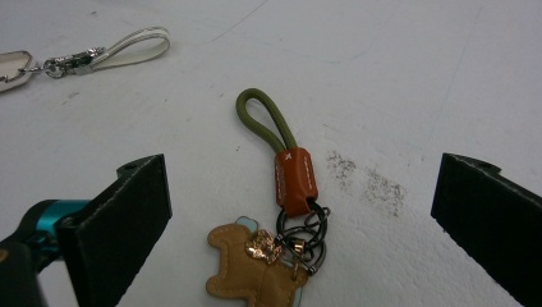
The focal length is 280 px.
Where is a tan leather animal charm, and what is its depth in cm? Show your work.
Position in the image: (249, 279)
Endpoints: (220, 258), (305, 283)
Size in pixels = sqrt((305 - 220)**2 + (283 - 258)**2) = 89 px
Real size ~ 4.3 cm
Depth = focal length * real size / size in pixels = 280 * 4.3 / 89 = 13.5 cm
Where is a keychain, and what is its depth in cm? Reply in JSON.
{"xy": [19, 67], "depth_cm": 23.7}
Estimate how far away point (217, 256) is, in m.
0.144
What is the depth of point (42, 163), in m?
0.189
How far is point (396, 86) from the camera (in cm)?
21.3
